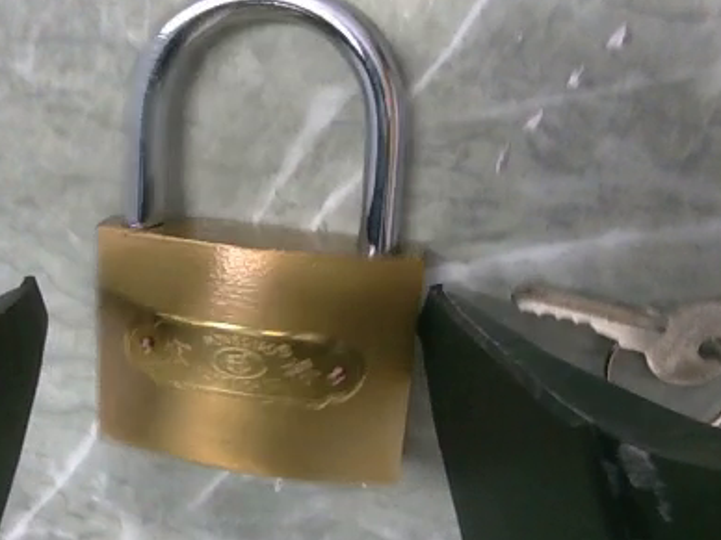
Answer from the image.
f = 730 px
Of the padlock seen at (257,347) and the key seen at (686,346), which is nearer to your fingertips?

the padlock

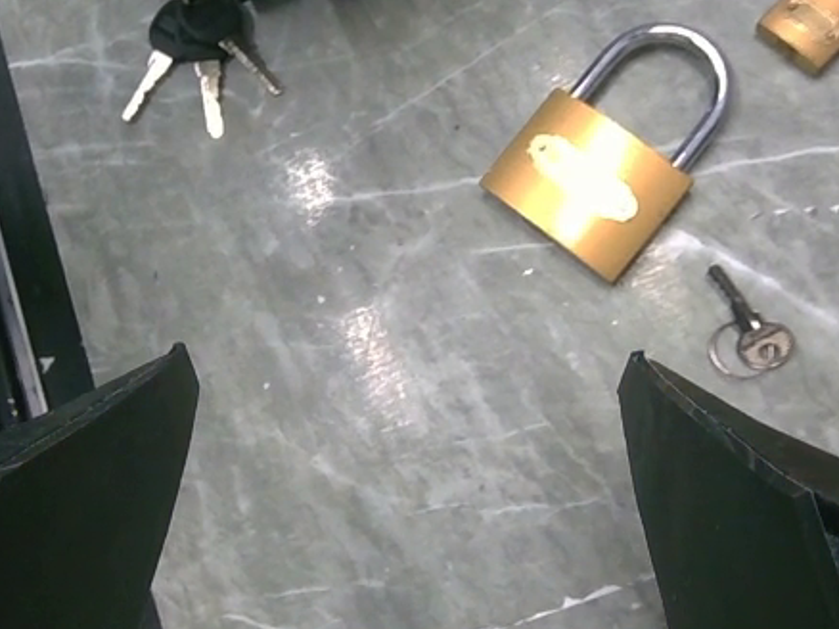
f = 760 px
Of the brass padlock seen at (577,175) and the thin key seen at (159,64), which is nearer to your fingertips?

the brass padlock

